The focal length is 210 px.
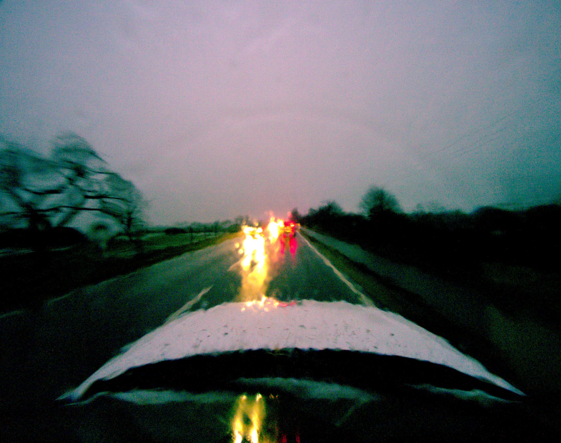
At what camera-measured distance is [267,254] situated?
959 centimetres

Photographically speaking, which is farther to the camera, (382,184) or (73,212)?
(382,184)

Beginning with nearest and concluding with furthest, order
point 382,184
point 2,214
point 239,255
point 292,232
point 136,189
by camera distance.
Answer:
point 239,255 < point 2,214 < point 136,189 < point 292,232 < point 382,184

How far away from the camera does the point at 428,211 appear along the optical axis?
10.2 m

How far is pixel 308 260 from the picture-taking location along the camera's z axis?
316 inches

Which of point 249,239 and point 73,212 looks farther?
point 249,239

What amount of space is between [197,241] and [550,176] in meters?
23.4

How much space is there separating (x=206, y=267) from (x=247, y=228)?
58.9ft

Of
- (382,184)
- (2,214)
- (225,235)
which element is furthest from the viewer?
(225,235)

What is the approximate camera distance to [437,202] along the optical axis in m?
9.81

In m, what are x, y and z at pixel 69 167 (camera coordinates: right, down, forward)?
(-12.54, -3.05, 12.23)

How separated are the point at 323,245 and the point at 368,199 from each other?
14191mm

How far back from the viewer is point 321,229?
35.6 meters

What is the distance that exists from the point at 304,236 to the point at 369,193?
9.80 m

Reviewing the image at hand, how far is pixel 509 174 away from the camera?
5702mm

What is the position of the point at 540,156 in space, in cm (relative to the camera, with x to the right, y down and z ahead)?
(682, -169, 558)

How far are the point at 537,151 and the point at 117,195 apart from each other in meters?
17.9

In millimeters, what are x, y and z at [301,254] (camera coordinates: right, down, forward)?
(751, 1524, 9409)

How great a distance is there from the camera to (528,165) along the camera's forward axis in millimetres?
5728

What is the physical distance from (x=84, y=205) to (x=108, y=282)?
1232 centimetres

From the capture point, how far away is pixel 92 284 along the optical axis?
6.28m

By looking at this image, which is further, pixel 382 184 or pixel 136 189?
pixel 382 184

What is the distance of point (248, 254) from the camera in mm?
9972
